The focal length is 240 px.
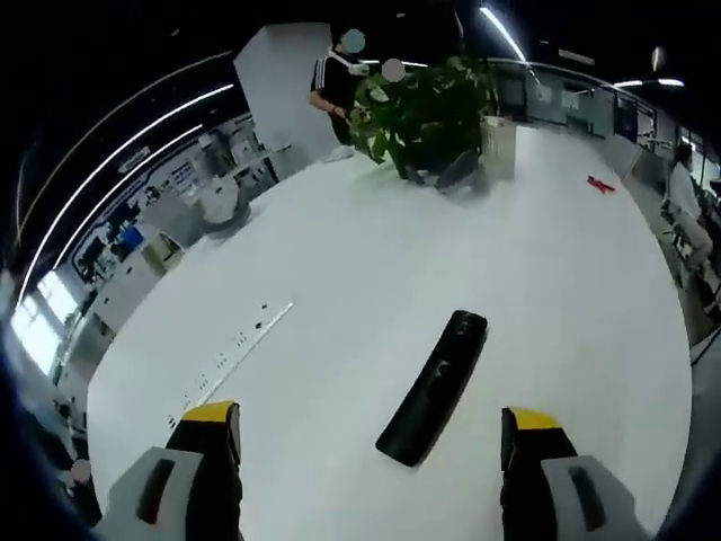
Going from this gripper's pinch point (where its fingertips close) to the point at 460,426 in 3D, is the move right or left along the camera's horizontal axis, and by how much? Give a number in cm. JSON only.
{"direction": "right", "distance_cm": 7.6}

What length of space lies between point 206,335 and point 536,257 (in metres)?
0.520

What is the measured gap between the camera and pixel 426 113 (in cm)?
38.2

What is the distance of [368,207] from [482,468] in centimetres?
46.5

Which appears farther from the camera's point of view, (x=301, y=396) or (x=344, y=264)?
(x=344, y=264)

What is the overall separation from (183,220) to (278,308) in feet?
3.889

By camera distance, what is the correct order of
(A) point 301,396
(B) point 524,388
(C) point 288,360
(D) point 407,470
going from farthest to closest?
1. (C) point 288,360
2. (A) point 301,396
3. (B) point 524,388
4. (D) point 407,470

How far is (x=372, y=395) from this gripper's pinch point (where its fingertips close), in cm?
9.7

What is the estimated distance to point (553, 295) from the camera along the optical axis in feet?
0.745

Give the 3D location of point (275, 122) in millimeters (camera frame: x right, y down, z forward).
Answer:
(-1196, -2036, 2209)

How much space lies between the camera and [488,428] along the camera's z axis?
158mm

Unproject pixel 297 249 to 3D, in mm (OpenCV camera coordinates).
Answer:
(-139, -72, 421)

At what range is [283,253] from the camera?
1.399ft

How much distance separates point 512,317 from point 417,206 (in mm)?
285

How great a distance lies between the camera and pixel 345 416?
0.649 ft

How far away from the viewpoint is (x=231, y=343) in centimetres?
29.4

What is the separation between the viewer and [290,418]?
20.4 centimetres

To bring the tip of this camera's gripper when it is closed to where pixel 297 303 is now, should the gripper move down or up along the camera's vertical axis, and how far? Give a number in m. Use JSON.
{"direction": "up", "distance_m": 0.030}

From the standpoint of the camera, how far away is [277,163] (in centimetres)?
269.6

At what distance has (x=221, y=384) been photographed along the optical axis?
0.806ft

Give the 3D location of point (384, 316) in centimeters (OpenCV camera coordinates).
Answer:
(1.3, 3.1, 27.0)

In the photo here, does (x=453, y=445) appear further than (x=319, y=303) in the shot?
No

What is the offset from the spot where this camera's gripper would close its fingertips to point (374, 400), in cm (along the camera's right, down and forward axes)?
(0.4, 5.3, 7.9)

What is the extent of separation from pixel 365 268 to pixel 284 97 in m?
2.794

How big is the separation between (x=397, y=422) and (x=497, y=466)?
0.316 feet

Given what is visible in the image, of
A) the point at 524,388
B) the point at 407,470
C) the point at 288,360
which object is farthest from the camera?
the point at 288,360

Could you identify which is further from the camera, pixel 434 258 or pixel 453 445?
pixel 434 258
